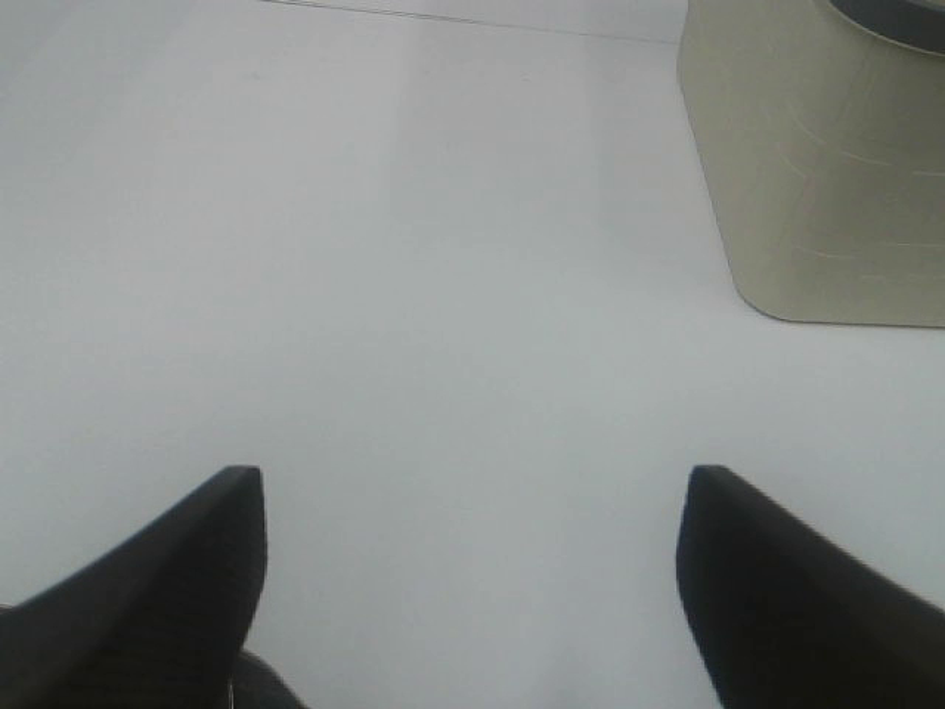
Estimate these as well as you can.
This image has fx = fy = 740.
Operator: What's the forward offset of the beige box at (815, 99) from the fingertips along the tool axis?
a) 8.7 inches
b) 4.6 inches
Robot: a)
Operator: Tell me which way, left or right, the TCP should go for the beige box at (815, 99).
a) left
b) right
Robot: b)
